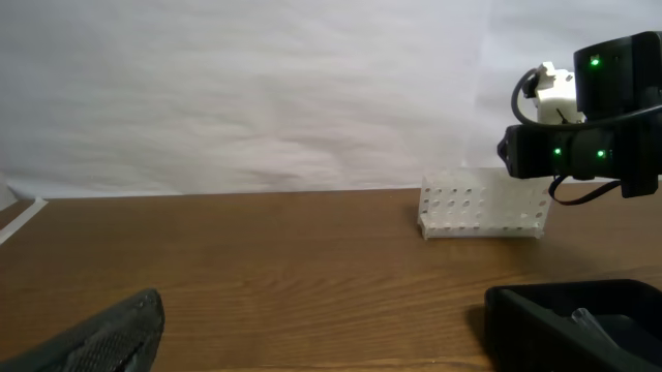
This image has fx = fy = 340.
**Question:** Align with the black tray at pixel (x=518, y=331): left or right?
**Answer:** right

